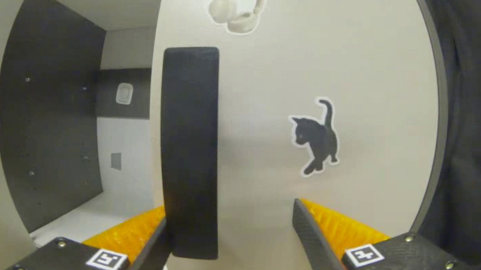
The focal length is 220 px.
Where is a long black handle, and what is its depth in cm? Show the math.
Pixel: (191, 63)
Endpoints: (160, 152), (216, 153)
Size in pixels = √((216 − 160)² + (153 − 152)²) = 56 px
Real size ≈ 2.9 cm
Depth = focal length × real size / size in pixels = 220 × 2.9 / 56 = 11.4 cm
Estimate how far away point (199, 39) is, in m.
0.135
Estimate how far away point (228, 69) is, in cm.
13.6
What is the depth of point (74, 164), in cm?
30.7
